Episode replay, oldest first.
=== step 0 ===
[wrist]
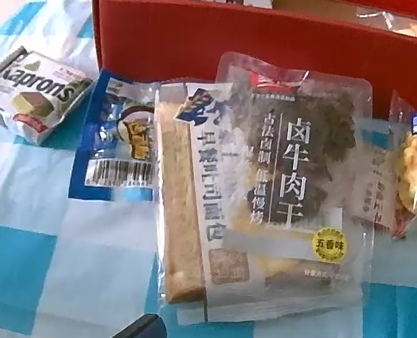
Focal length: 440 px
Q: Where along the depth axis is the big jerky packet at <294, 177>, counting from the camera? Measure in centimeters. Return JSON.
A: {"result_cm": 21.9}
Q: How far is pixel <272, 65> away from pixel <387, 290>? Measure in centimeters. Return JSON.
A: {"result_cm": 15.3}
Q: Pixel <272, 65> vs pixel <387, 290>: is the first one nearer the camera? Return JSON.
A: {"result": false}
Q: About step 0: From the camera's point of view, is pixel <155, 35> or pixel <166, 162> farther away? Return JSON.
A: {"result": "pixel <155, 35>"}
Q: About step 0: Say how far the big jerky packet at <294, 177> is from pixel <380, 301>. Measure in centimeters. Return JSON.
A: {"result_cm": 8.1}
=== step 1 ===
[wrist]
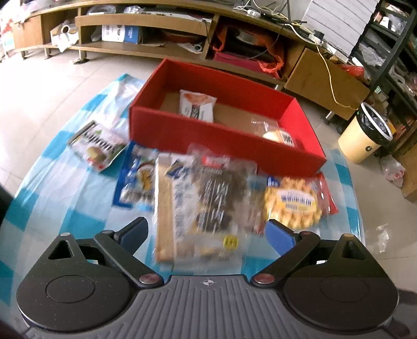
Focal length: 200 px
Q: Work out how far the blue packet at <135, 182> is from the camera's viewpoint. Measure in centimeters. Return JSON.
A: {"result_cm": 22.2}
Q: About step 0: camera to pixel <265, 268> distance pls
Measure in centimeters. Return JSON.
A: {"result_cm": 20.1}
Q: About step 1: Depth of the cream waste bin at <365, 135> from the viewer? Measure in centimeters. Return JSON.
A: {"result_cm": 73.5}
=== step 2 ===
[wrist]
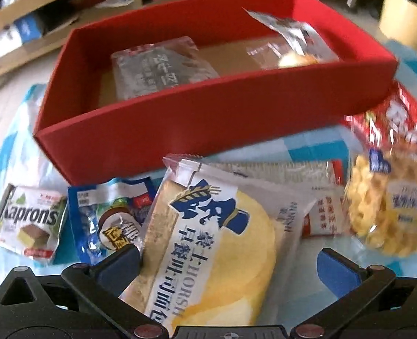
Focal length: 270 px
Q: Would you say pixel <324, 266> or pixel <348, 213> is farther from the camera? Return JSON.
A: {"result": "pixel <348, 213>"}
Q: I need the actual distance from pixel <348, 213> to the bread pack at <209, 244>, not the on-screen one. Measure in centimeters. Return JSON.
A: {"result_cm": 10.3}
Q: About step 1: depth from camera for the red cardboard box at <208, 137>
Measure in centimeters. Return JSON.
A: {"result_cm": 24.4}
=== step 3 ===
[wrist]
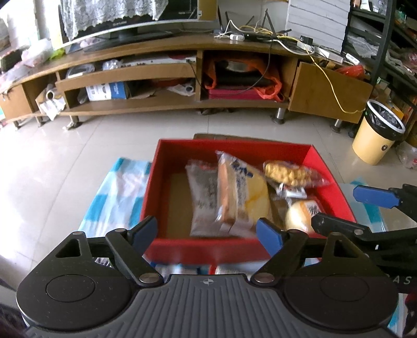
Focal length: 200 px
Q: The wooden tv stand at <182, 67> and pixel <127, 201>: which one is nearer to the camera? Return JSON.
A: {"result": "pixel <127, 201>"}
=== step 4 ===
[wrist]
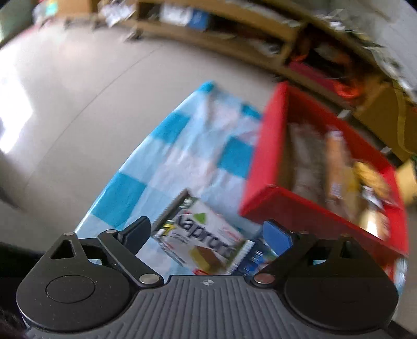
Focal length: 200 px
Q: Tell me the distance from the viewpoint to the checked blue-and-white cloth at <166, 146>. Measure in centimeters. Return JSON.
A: {"result_cm": 22.5}
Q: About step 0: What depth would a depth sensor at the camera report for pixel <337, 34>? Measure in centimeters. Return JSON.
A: {"result_cm": 24.9}
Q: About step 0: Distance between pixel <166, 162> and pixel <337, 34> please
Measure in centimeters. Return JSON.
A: {"result_cm": 12.6}
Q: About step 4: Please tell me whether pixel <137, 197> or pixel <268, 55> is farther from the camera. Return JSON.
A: {"result": "pixel <268, 55>"}
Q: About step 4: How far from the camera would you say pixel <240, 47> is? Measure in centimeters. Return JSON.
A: {"result_cm": 67.5}
